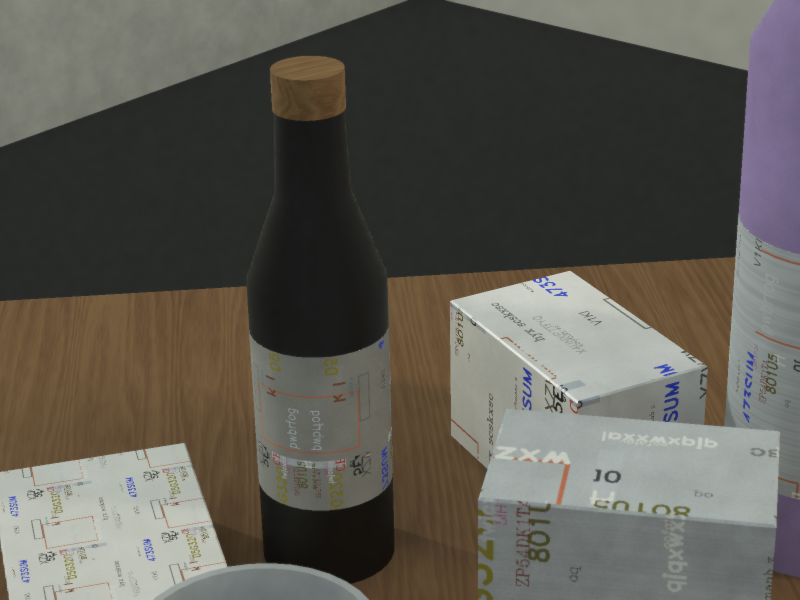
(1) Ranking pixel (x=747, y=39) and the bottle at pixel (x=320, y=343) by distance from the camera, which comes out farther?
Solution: Depth comparison of pixel (x=747, y=39) and the bottle at pixel (x=320, y=343): the farther is pixel (x=747, y=39).
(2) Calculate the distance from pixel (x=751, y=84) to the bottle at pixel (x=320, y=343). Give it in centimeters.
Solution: The direct distance between pixel (x=751, y=84) and the bottle at pixel (x=320, y=343) works out to 20.6 cm.
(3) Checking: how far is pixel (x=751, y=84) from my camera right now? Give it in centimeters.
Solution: The distance from the camera to pixel (x=751, y=84) comes out to 74.8 cm.
